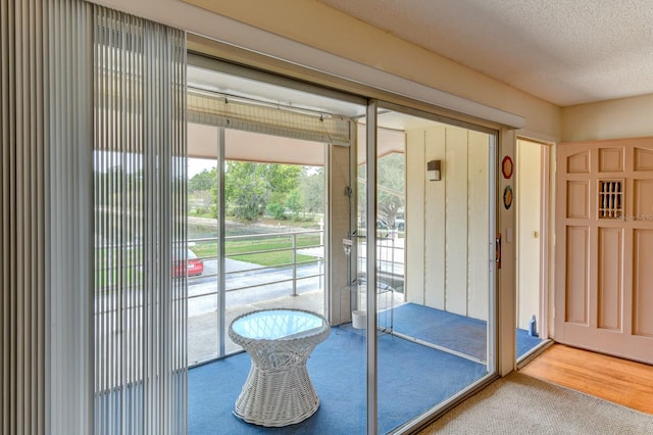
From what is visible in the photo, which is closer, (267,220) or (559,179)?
(267,220)

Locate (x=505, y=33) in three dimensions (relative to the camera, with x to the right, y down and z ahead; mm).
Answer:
(981, -1009, 2100)

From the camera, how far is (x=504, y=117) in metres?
2.88

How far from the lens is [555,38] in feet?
7.13

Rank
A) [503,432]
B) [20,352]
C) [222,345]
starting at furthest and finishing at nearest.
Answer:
1. [222,345]
2. [503,432]
3. [20,352]

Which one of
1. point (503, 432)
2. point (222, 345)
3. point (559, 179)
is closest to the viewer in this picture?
point (503, 432)

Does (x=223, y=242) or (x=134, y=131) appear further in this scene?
(x=223, y=242)

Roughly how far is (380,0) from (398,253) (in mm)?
1981

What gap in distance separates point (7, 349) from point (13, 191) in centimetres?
43

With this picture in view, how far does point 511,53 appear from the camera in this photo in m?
2.38

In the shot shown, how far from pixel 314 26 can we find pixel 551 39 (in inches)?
55.6

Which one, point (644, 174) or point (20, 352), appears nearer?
point (20, 352)

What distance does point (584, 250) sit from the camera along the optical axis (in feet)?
12.0

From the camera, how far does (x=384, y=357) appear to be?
99.0 inches

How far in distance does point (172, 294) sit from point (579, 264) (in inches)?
150

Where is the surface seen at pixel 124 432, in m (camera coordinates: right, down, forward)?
(-0.65, 0.69, 1.24)

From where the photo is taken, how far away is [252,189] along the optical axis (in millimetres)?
3139

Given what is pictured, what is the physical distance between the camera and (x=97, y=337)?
1.19 m

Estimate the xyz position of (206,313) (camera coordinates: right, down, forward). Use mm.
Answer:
(-950, 764, 3035)

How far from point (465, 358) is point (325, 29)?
8.90 feet

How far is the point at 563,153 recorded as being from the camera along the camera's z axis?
12.3 feet

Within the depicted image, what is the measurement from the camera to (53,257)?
111cm

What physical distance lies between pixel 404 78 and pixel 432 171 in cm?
181
